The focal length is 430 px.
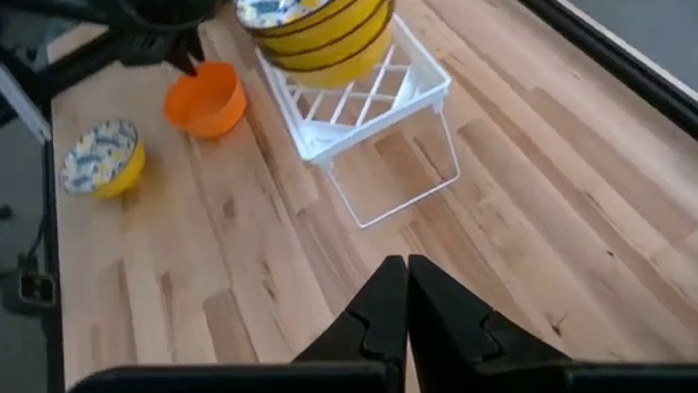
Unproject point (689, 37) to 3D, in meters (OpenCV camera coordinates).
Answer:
(1.143, -0.533, 1.377)

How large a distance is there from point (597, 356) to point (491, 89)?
1.036 ft

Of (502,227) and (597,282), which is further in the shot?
(502,227)

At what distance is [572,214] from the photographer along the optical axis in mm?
415

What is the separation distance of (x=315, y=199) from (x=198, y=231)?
0.158 metres

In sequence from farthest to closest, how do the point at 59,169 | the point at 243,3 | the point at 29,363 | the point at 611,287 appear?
the point at 29,363
the point at 59,169
the point at 611,287
the point at 243,3

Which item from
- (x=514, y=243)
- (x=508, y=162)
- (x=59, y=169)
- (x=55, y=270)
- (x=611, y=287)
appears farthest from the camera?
(x=59, y=169)

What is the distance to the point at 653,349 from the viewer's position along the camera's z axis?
34.2 centimetres

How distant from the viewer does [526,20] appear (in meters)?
0.553

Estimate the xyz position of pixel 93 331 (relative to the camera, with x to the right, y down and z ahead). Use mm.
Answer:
(-306, 162, 528)

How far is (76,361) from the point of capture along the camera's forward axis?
51.5 cm

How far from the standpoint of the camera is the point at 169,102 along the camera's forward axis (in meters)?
0.630

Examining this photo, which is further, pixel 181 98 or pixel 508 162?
pixel 181 98

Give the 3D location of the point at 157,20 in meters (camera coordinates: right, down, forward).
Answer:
(-0.226, -0.208, 0.518)

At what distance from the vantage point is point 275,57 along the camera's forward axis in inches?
12.91

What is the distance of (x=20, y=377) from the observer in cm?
151.7

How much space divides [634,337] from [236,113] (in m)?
0.532

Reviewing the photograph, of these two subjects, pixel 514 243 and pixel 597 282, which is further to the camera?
pixel 514 243

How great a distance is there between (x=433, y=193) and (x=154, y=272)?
0.354m

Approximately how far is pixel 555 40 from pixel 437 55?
147 mm

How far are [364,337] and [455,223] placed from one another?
40.2cm

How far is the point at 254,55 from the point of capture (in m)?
0.690

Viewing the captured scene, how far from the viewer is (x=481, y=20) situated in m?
0.578
